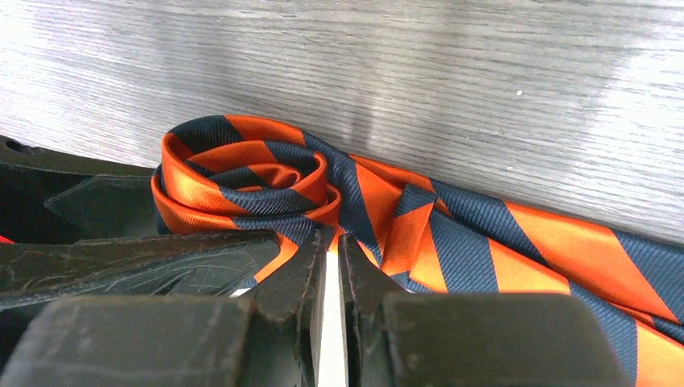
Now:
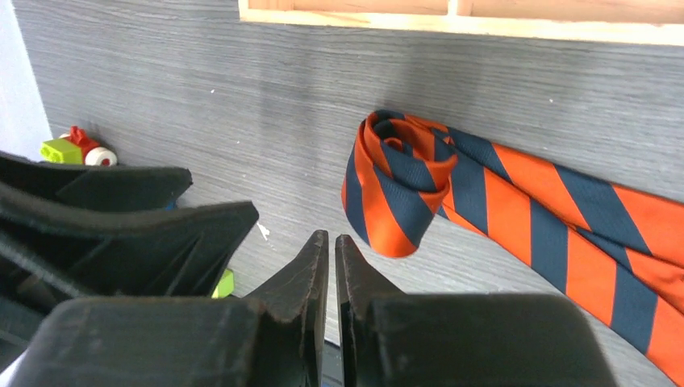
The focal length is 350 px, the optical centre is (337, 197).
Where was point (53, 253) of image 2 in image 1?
moved
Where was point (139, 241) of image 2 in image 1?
moved
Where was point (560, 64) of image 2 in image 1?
[535, 29]
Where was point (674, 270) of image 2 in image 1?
out of view
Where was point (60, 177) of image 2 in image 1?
moved
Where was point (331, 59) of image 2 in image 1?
[180, 23]
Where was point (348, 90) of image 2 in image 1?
[213, 74]
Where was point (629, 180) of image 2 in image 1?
[640, 221]
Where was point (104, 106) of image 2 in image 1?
out of view
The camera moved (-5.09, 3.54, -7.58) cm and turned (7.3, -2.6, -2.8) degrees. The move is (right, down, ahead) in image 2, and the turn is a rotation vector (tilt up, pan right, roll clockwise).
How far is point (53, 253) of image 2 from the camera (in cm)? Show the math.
Match in image 1: it moved, so can't triangulate
Estimated depth ≈ 11.5 cm
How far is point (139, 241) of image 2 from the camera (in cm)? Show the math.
Match in image 1: it moved, so can't triangulate
Estimated depth ≈ 13.9 cm
